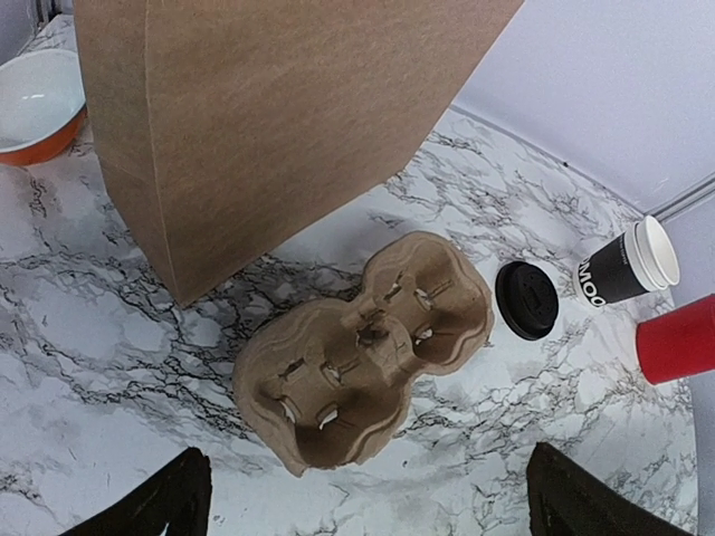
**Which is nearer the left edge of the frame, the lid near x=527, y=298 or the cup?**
the lid

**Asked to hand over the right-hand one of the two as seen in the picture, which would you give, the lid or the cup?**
the cup

